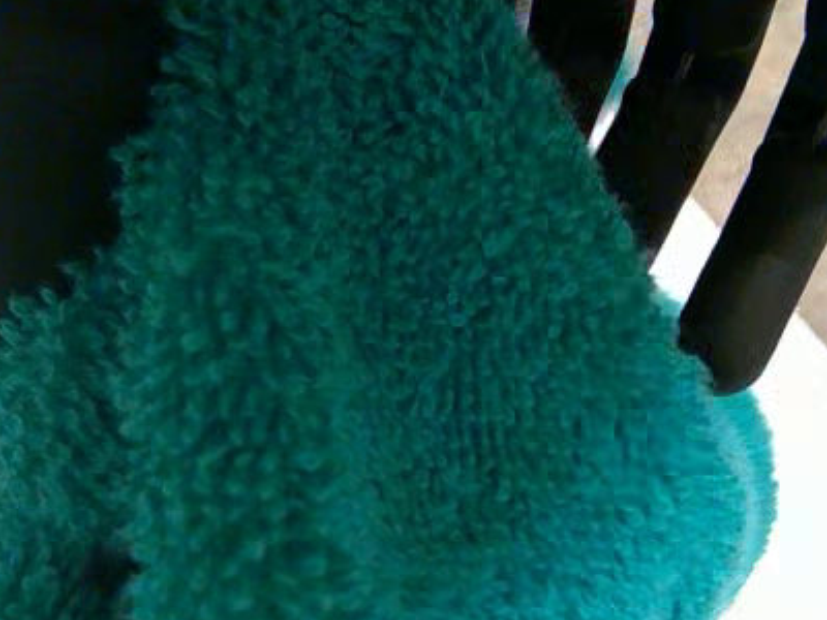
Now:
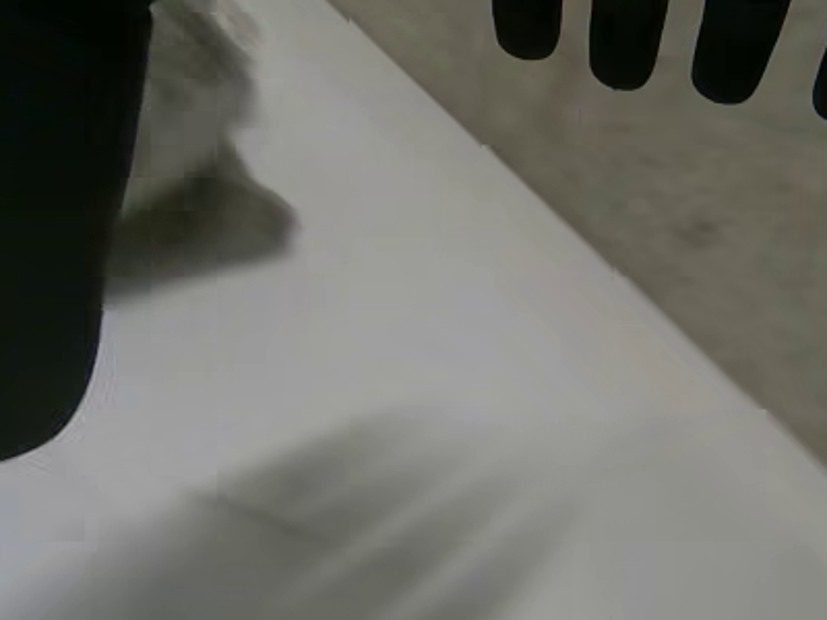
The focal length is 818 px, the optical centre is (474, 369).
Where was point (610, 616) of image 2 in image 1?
out of view
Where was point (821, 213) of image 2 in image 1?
out of view
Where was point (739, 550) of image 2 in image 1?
out of view
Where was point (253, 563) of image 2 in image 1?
out of view
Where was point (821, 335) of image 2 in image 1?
out of view
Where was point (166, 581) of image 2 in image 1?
out of view
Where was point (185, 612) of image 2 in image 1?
out of view
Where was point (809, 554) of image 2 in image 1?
out of view
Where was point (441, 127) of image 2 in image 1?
out of view
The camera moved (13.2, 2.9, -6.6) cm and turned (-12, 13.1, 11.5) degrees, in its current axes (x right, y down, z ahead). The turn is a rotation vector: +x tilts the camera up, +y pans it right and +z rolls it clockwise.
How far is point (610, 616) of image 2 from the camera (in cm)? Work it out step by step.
In image 1: out of view, so can't triangulate
Estimated depth ~ 32.2 cm
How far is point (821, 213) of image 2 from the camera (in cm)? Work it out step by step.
In image 1: out of view, so can't triangulate
Estimated depth ~ 62.6 cm
